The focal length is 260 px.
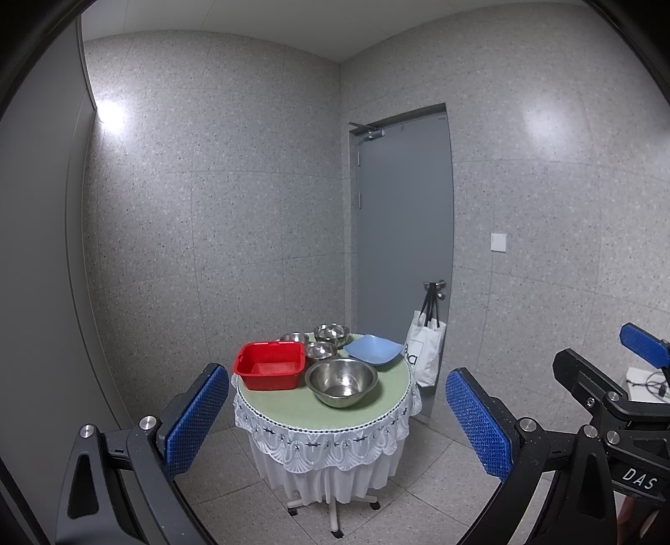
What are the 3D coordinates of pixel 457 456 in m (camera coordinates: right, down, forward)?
(0.833, 1.180, 1.389)

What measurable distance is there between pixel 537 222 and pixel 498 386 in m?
0.995

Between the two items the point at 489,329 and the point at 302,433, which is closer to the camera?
the point at 302,433

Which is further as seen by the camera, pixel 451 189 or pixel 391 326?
pixel 391 326

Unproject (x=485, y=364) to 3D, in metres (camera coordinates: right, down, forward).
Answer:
(0.921, 0.483, 1.377)

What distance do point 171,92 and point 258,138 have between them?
29.44 inches

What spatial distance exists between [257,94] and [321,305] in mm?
1752

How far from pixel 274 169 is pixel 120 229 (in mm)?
1108

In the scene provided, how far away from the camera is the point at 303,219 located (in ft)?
6.247

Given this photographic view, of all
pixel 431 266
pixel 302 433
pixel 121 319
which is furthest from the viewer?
pixel 431 266

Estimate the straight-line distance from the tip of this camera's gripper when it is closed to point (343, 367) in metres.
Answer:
0.760

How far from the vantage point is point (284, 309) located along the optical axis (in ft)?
6.363

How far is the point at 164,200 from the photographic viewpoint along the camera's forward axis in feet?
4.086

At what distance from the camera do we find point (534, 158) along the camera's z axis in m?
0.944

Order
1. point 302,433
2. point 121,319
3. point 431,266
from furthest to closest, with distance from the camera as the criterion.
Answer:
point 431,266, point 121,319, point 302,433

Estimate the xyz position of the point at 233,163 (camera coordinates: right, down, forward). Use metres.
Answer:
(-0.680, -0.803, 1.473)

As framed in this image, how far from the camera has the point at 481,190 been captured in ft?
4.060

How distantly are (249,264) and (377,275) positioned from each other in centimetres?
99.3

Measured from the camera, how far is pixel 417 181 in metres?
1.615

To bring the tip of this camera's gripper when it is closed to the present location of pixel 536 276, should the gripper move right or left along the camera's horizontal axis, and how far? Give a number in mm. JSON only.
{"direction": "right", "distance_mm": 1050}

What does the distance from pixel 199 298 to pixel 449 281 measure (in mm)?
1618

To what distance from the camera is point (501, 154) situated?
108.3cm

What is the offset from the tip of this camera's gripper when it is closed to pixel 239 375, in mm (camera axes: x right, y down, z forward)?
(-319, 255, 644)

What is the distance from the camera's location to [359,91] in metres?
1.696

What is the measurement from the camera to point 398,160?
5.550 ft

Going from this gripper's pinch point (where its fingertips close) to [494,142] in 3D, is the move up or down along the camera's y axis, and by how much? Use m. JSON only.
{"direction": "up", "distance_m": 0.834}

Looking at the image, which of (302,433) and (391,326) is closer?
(302,433)
